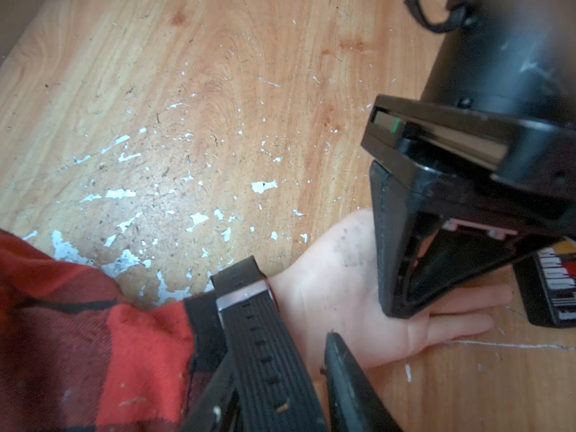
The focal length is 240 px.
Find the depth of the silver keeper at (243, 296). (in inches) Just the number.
4.1
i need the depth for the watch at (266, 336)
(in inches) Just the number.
3.4
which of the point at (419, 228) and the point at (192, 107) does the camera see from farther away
point at (192, 107)
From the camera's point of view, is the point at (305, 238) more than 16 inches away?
no
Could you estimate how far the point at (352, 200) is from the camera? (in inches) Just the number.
7.7
